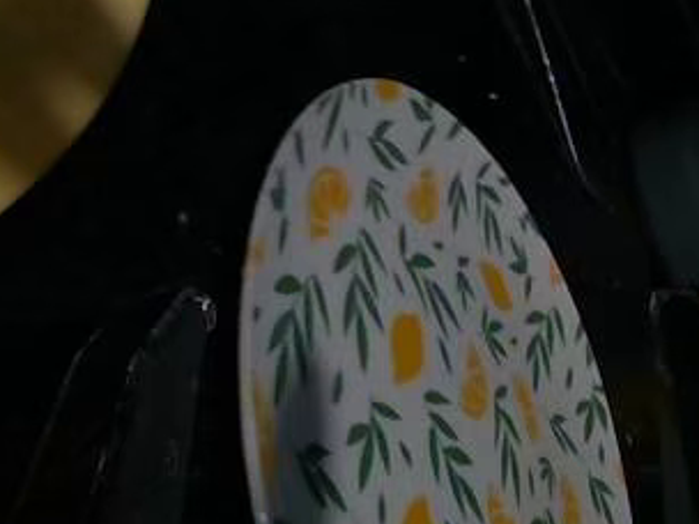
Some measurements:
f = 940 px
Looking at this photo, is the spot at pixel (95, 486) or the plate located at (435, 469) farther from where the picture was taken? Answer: The plate located at (435, 469)
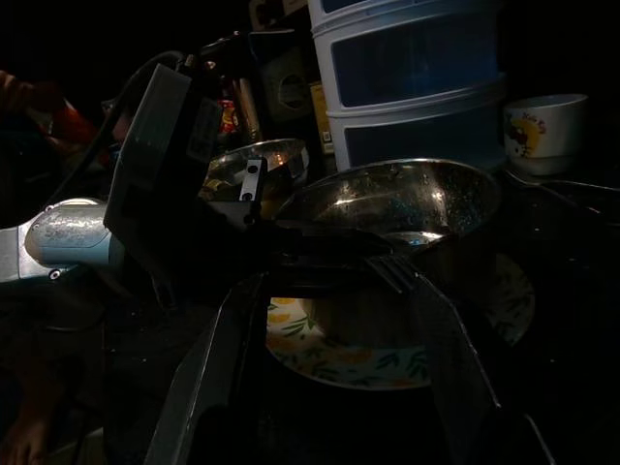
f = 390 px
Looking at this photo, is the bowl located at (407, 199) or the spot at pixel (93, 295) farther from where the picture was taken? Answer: The bowl located at (407, 199)
